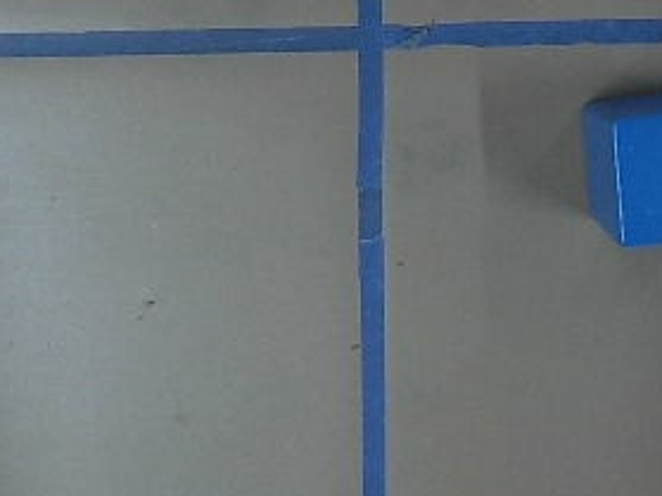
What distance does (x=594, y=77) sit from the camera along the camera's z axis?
0.442m

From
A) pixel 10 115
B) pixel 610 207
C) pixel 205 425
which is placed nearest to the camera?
pixel 610 207

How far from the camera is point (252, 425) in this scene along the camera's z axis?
1.573 feet

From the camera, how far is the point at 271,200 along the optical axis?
45.5cm

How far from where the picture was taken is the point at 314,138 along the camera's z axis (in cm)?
44.9

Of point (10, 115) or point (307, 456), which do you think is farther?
point (307, 456)

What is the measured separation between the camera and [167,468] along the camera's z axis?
484 millimetres

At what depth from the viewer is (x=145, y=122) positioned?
44.7 cm

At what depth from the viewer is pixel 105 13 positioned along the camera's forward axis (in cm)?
43.6

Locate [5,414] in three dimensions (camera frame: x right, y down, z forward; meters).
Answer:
(-0.138, 0.070, 0.479)

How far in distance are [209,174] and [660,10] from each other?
0.636ft

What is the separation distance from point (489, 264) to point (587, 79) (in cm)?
8.6

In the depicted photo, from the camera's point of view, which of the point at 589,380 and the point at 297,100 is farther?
the point at 589,380

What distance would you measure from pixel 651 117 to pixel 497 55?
0.236 ft

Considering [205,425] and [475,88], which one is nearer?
[475,88]

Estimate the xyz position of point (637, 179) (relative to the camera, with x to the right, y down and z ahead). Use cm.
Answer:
(11.1, -2.5, 40.1)

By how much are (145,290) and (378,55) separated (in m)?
0.138

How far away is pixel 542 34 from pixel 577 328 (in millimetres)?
125

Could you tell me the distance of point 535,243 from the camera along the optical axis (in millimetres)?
459

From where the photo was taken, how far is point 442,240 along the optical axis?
0.459 metres

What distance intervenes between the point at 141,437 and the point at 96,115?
14.0cm

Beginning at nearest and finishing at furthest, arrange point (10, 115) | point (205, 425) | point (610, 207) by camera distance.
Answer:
1. point (610, 207)
2. point (10, 115)
3. point (205, 425)

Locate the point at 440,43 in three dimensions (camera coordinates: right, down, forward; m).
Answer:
(0.044, -0.082, 0.439)
